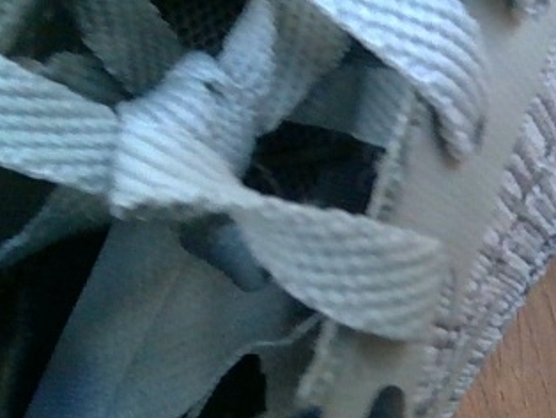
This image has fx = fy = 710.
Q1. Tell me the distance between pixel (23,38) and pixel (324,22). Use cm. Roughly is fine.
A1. around 3 centimetres

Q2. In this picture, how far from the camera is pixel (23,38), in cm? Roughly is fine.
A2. around 7 centimetres

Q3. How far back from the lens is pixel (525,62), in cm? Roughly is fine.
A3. around 7 centimetres

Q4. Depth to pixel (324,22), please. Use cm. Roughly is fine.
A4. around 7 centimetres

